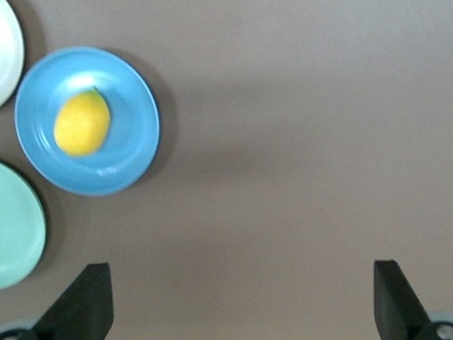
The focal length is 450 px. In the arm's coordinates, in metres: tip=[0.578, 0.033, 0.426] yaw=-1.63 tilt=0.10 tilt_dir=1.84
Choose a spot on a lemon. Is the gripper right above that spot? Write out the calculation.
Lemon: at (82, 120)
Spot straight below the gripper: (294, 101)
Gap right in the image ≈ -0.260 m
Gap up in the image ≈ -0.013 m
Image right, in the arm's axes = (cos(yaw), sin(yaw)) = (cos(-1.63), sin(-1.63)) = (-0.059, -0.998)
Image up, in the arm's axes = (-sin(yaw), cos(yaw)) = (0.998, -0.059)
Move = gap right × image right + gap up × image up = -0.260 × (-0.059, -0.998) + (-0.013) × (0.998, -0.059) = (0.002, 0.260) m
Goal = tip + move = (0.578, 0.033) + (0.002, 0.260) = (0.580, 0.293) m
Length of the move = √(0.002² + 0.260²) = 0.260 m
Lined up (within 0.02 m)? 0.260 ≥ 0.02, so no
